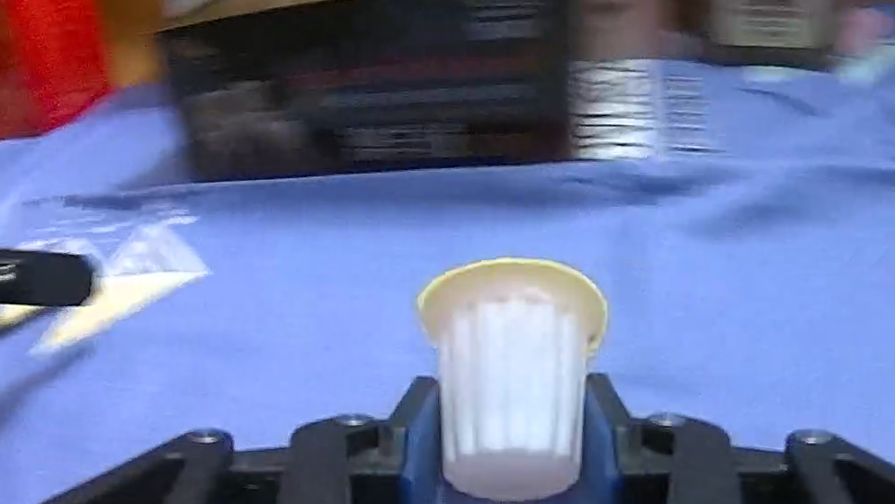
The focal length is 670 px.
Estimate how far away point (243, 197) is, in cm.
27.2
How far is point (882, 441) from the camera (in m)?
0.136
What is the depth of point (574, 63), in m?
0.243
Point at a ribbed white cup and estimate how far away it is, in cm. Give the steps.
Location: (509, 392)
Opposite edges: (439, 391), (587, 368)
Span in pixels = √((587 - 439)² + (391 - 368)²) = 150 px
Actual span ≈ 2.8 cm
Depth = focal length × actual span / span in pixels = 670 × 2.8 / 150 = 12.5 cm
